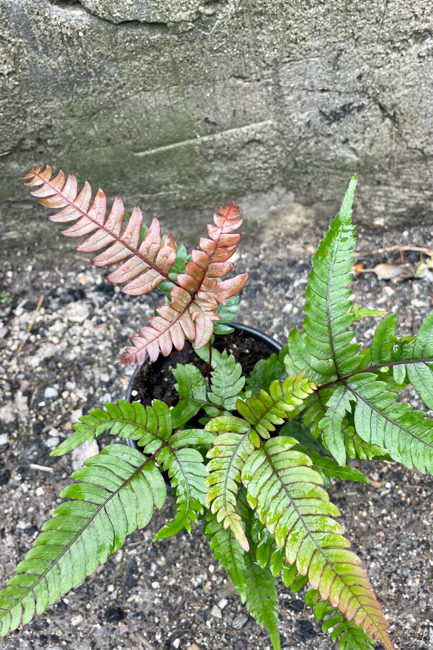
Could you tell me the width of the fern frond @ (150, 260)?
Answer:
108mm
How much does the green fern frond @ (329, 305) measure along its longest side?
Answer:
125mm
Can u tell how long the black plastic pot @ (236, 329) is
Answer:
120mm
